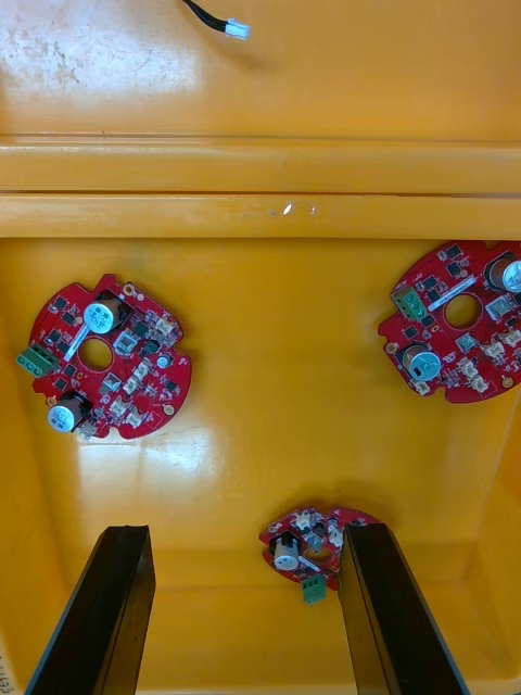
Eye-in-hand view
What's the camera's distance to point 284,556? Roughly is fine.

Maybe 0.28 metres.

the depth at point 300,149? Roughly is fine.

Close to 0.14 metres.

Quick check: how far is point 296,127 from point 214,16? Roughly is fine.

Somewhere around 0.06 metres.

What's the z-distance of point 345,106 from the camera? Roughly is fine.

0.20 metres or so.

What's the straight distance from point 345,106 over to point 300,149? Roughly is fine.

Around 0.07 metres.

In terms of distance to the camera, which is greater: point 214,16 or point 343,289?

Point 343,289 is deeper.

What depth would a depth sensor at the camera report for point 296,127? Roughly is fine.

Close to 0.20 metres.

What's the depth of point 452,307 in this frame? Roughly is fine.

I'd say 0.23 metres.

